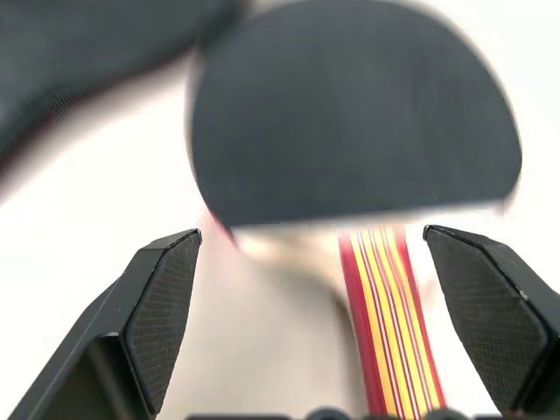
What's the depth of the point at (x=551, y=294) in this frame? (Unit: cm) Depth: 6.4 centimetres.
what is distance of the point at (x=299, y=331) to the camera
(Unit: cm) It's roughly 14.3 centimetres from the lens.
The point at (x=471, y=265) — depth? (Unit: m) Maybe 0.080 metres.
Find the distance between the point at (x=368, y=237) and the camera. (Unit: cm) 12.6 centimetres.
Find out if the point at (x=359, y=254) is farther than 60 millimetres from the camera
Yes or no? Yes.
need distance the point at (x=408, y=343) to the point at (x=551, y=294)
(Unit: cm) I get 5.8 centimetres.
